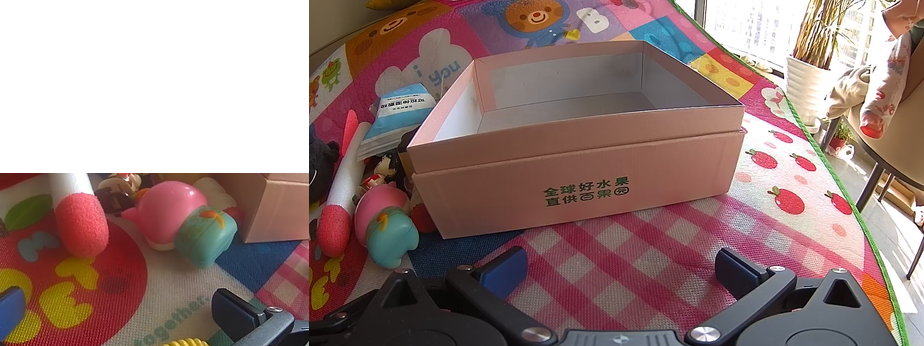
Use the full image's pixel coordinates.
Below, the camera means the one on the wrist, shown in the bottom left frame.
Edge to edge, the pink-teal toy at column 190, row 221 spans 61 millimetres.
The pink-teal toy at column 190, row 221 has a depth from the camera of 166 millimetres.
